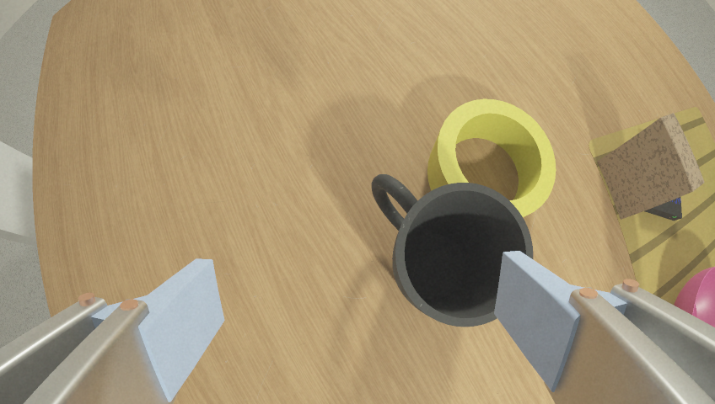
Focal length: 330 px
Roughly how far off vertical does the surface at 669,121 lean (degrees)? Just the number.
90
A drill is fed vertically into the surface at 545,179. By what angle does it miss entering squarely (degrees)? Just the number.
0
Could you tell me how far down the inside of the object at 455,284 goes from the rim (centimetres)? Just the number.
10.1
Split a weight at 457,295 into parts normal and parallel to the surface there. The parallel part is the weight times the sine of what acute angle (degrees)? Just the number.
83
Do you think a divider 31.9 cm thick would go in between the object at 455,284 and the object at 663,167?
No.
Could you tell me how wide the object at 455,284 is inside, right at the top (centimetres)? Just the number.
6.9
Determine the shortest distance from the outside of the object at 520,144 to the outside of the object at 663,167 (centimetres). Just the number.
9.2
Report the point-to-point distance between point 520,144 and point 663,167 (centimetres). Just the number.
14.1
